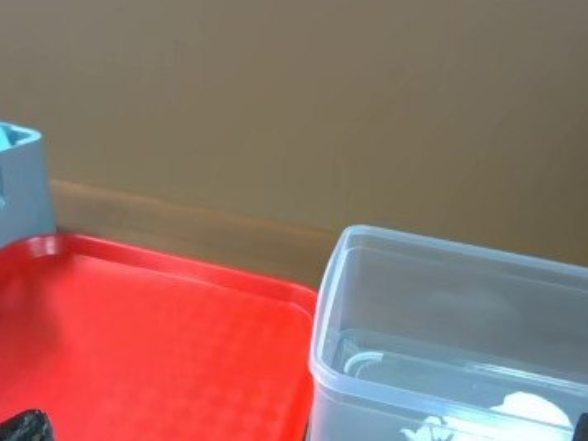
front-most of the tub at (x=516, y=360), the spot at pixel (x=294, y=218): The tub at (x=516, y=360).
front-most of the spot at pixel (x=177, y=283), the spot at pixel (x=222, y=218): The spot at pixel (x=177, y=283).
front-most of the spot at pixel (x=312, y=162), the spot at pixel (x=473, y=35): The spot at pixel (x=473, y=35).
spatial distance the spot at pixel (x=294, y=218) to the spot at pixel (x=240, y=248): 10.1 cm.
the spot at pixel (x=570, y=258) z distance from camera: 58.5 cm.
the spot at pixel (x=240, y=248) z-depth: 56.9 cm.
